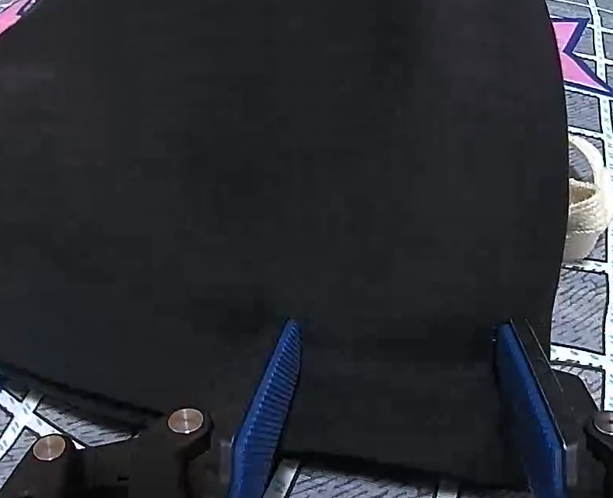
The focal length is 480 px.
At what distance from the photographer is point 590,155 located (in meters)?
0.16

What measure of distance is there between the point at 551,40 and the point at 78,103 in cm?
19.4

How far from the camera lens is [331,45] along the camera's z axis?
167mm

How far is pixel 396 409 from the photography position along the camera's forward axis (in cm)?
11.6

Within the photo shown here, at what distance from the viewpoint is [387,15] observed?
0.17m

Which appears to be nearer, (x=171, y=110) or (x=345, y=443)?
(x=345, y=443)

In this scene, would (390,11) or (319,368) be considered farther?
(390,11)

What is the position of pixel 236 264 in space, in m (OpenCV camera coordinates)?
(-0.020, 0.004, 0.137)

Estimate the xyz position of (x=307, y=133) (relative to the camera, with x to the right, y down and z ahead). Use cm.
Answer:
(0.0, -3.7, 15.0)

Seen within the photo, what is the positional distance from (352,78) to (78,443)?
147mm

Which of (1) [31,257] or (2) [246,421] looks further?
(1) [31,257]

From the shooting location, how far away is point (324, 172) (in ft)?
0.47

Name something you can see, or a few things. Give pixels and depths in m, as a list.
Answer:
- white woven strap (589, 201): 0.138 m
- pants (235, 146): 0.155 m

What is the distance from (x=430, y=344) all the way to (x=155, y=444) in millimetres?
74

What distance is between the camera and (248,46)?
0.584ft

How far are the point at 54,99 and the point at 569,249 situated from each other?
22.3 cm

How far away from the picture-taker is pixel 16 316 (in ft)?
0.46

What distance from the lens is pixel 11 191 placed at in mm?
165
